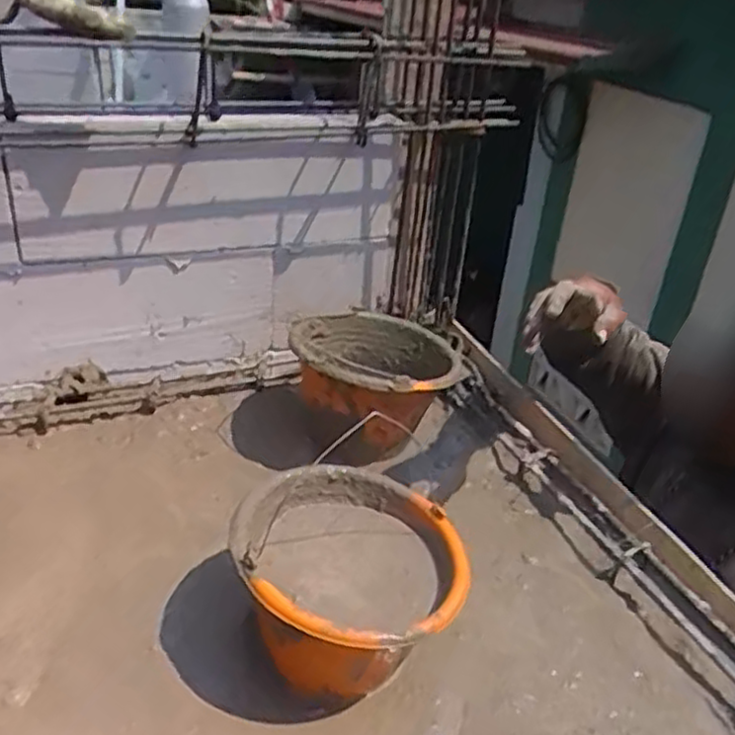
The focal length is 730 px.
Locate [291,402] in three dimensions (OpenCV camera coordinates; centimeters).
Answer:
(-12.5, 5.8, 120.2)

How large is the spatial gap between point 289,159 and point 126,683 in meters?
0.741

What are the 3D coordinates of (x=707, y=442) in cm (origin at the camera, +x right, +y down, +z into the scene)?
(53.1, 11.6, 113.8)

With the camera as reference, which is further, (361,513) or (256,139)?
(256,139)

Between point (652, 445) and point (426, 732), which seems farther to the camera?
point (652, 445)

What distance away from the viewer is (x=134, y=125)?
1.050 meters

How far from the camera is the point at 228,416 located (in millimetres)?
1174

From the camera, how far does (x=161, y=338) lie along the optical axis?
119.9 cm

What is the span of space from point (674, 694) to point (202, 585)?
55.8 centimetres

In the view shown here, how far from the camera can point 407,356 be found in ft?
3.849

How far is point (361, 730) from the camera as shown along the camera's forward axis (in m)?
0.740

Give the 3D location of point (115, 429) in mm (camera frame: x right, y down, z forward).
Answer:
(-397, 97, 1146)

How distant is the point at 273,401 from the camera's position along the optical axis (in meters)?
1.198

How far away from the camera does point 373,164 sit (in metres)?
1.169

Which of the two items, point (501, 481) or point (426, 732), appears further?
point (501, 481)

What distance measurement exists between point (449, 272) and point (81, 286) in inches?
25.24

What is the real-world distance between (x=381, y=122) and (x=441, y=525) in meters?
0.708

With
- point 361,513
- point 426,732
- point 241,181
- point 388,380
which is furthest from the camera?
point 241,181

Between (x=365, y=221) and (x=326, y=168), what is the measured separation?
0.465 feet

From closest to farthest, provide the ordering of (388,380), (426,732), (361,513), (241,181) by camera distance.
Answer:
(426,732) < (361,513) < (388,380) < (241,181)

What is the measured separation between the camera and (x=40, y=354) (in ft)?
3.721

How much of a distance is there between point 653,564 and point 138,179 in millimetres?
898

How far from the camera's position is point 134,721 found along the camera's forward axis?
0.720 m
